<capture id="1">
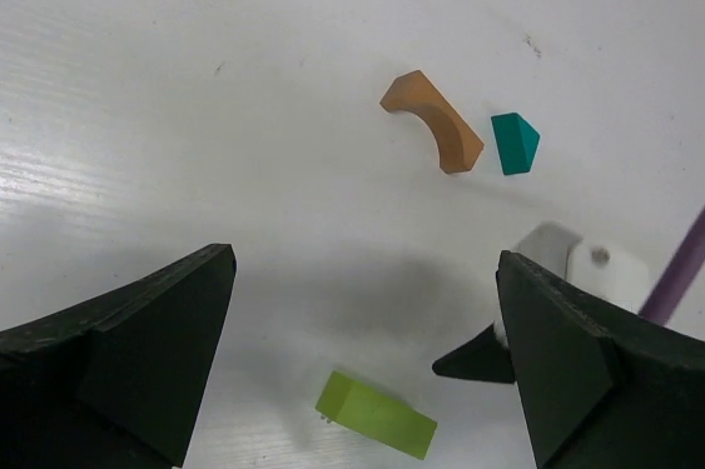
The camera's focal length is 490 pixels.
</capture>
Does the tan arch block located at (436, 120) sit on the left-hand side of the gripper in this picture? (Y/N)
N
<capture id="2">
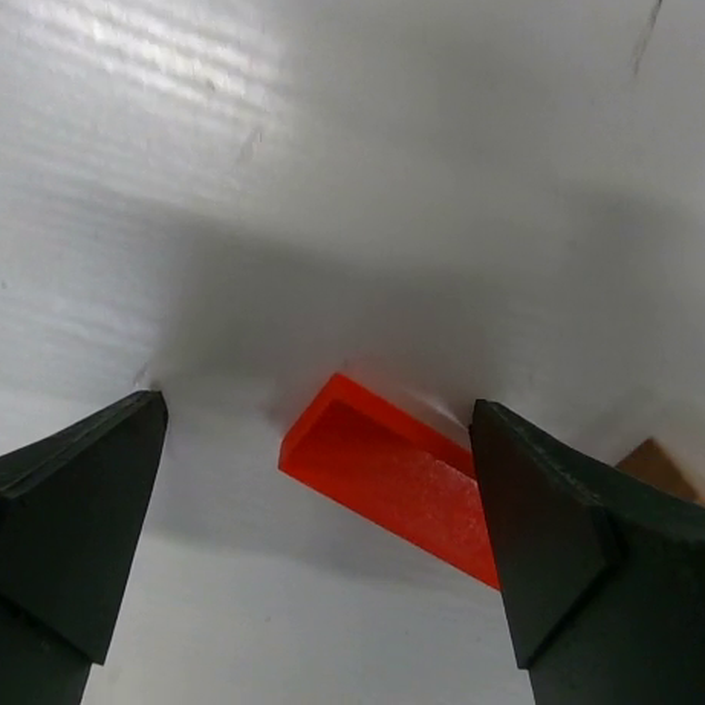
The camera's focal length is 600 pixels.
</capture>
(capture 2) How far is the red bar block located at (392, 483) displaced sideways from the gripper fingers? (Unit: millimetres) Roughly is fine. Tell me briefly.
About 20 mm right, I think.
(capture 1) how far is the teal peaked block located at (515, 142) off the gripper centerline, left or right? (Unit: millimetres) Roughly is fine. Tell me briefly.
107 mm right, roughly.
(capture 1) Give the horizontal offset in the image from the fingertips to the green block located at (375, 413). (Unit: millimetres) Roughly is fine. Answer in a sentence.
That's 3 mm right.
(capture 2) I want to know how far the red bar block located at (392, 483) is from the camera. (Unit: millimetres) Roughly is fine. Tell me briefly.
149 mm from the camera.
